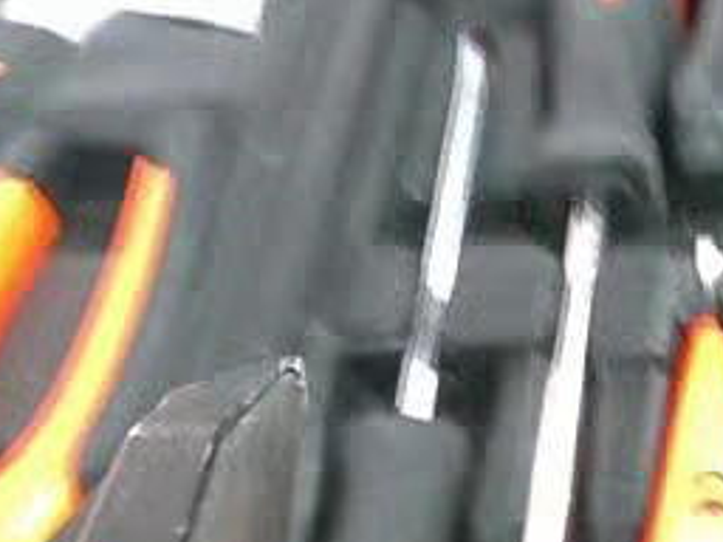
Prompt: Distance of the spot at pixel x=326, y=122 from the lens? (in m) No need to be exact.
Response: 0.19 metres.

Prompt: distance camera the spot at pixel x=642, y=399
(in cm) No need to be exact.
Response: 15 centimetres.

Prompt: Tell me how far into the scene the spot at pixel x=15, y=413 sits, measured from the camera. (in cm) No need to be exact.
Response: 18 centimetres.

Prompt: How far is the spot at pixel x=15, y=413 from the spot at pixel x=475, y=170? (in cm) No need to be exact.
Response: 8 centimetres.

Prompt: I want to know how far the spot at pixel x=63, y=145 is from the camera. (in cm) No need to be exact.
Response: 21 centimetres.

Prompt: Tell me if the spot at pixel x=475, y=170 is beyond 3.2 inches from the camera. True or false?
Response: True.

